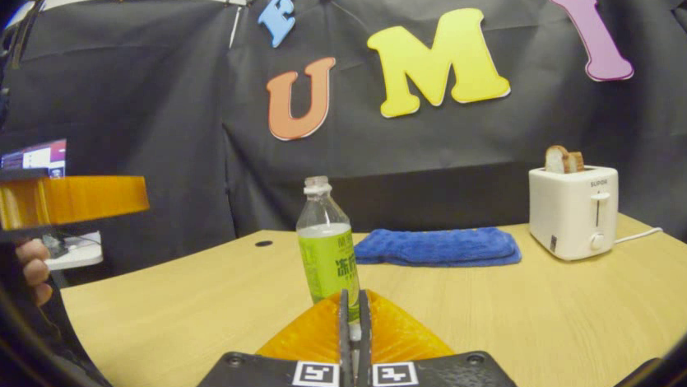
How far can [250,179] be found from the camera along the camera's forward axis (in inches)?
39.85

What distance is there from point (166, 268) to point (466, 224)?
0.759 meters

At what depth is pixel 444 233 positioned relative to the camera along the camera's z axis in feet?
1.821

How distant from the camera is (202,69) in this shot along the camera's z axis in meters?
1.054

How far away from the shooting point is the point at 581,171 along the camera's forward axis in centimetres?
32.2

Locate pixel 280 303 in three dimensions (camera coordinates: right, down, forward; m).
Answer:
(-0.097, 0.192, 0.369)

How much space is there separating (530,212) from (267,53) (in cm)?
116.8

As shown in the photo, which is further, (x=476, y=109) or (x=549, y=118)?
(x=476, y=109)

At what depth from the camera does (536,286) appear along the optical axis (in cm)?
27.5

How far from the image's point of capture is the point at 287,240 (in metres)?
0.770

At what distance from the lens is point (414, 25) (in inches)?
23.71

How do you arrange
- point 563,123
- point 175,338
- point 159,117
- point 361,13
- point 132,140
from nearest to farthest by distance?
1. point 175,338
2. point 563,123
3. point 361,13
4. point 132,140
5. point 159,117

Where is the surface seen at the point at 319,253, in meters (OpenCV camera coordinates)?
(-0.024, 0.068, 0.259)

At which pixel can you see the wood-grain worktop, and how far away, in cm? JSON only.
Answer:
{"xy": [197, 309], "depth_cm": 34.3}

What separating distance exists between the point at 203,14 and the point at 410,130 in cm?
146.5

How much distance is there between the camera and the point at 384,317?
109 mm

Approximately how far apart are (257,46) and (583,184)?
4.350 ft

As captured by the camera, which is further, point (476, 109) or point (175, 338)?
point (476, 109)
